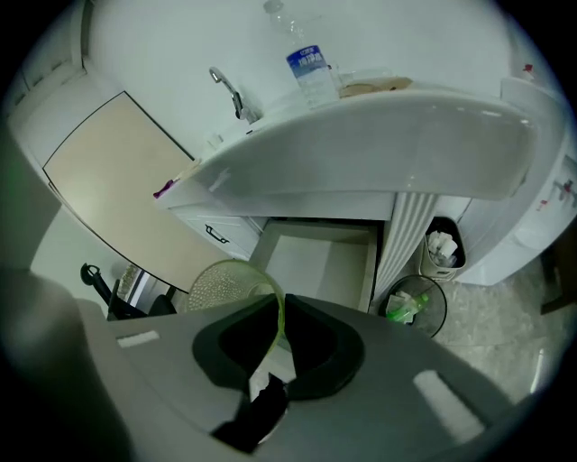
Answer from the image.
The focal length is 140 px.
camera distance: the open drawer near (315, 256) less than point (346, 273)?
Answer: No.
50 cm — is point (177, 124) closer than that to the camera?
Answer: No.
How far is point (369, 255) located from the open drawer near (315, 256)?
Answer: That's roughly 120 mm.
